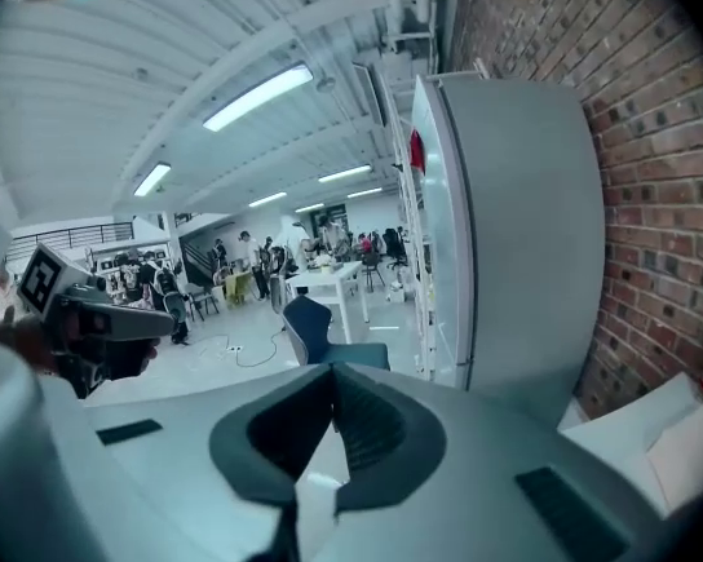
camera-nearest of the point at (x=273, y=317) and the point at (x=399, y=327) - The point at (x=399, y=327).
further back: the point at (x=212, y=203) or the point at (x=429, y=115) - The point at (x=212, y=203).
the point at (x=379, y=176) to the point at (x=406, y=149) depth separation - 2.91 metres.
lens-to-point at (x=269, y=308) distance - 3.40 metres.
straight-line distance the point at (x=269, y=308) to the point at (x=399, y=327) - 2.40 metres.
est. distance the point at (x=212, y=203) to the point at (x=379, y=176) - 3.51 metres.
